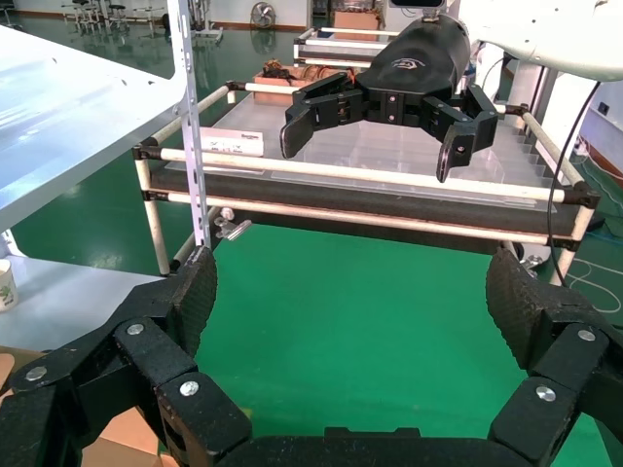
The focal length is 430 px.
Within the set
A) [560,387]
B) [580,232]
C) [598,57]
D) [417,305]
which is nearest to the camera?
[560,387]

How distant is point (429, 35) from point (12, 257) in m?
0.961

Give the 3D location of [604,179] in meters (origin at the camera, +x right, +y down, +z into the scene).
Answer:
(2.001, -0.369, 2.788)

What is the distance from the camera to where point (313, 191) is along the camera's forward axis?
3.383ft

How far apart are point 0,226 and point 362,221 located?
735 mm

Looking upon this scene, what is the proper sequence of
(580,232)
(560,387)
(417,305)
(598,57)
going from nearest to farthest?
(560,387) < (598,57) < (417,305) < (580,232)

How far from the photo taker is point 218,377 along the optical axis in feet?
1.836

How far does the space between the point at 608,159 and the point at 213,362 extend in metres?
3.161

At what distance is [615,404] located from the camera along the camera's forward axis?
9.7 cm

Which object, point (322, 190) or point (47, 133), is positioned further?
point (322, 190)

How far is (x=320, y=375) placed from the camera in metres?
0.568

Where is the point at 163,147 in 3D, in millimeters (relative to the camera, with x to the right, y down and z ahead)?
(-387, -225, 1128)

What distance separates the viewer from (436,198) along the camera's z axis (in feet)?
3.241

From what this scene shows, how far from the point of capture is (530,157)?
3.867ft

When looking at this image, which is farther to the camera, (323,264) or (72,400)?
(323,264)

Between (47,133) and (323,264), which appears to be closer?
(47,133)

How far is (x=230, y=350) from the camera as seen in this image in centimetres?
59.7

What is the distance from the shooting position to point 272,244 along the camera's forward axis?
31.63 inches

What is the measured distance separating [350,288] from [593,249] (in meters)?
1.973

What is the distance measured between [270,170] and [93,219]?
162.6 cm

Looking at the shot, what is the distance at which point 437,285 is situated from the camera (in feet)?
2.374

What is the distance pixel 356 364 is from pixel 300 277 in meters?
0.198

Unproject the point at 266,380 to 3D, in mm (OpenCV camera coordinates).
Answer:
(-59, 194, 558)
